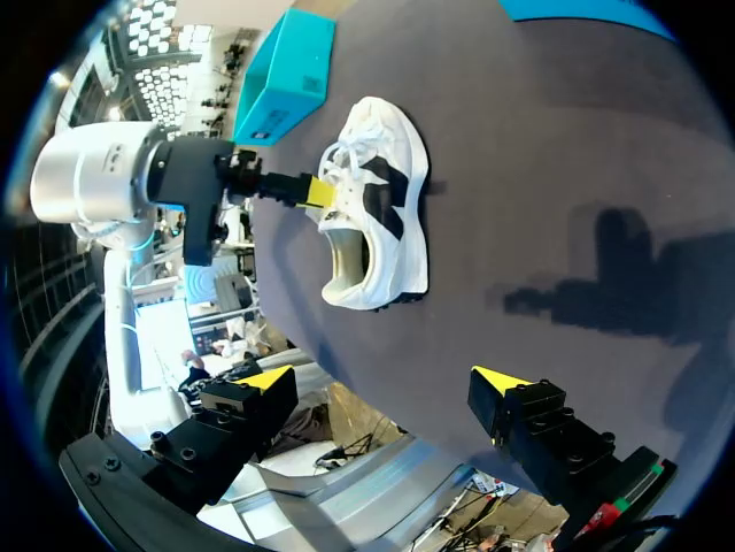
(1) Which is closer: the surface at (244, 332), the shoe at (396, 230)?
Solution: The shoe at (396, 230)
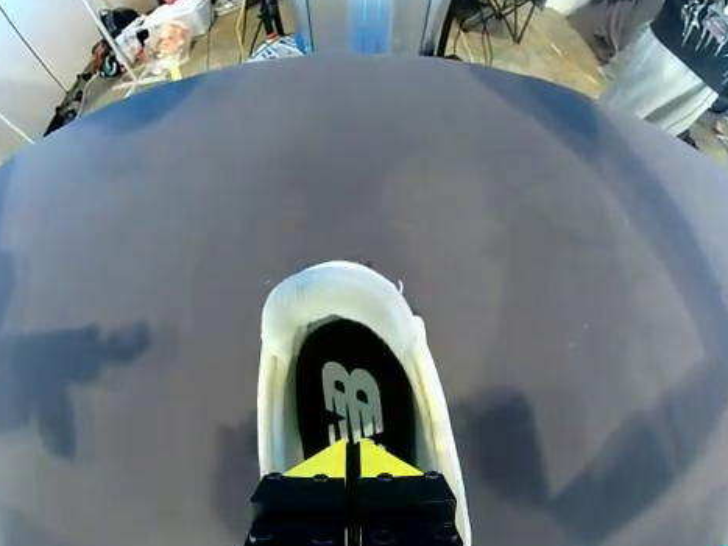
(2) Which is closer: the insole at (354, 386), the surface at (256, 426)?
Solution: The insole at (354, 386)
